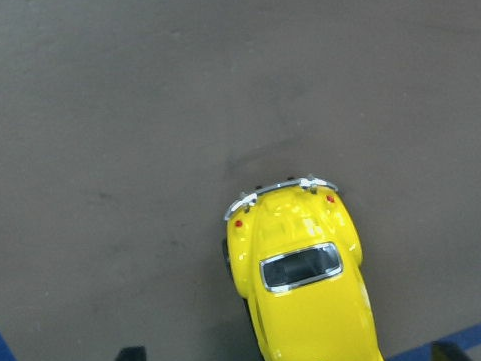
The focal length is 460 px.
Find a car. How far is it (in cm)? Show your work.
Location: (292, 249)
Endpoints: (251, 321), (367, 295)
Size in pixels = √((367 − 251)² + (321 − 295)²) = 119 px
Actual size ≈ 4.1 cm
Distance from the camera = focal length × actual size ÷ size in pixels = 460 × 4.1 ÷ 119 = 15.8 cm
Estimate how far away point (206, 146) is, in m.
0.168
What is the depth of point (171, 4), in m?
0.156
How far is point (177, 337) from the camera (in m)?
0.186
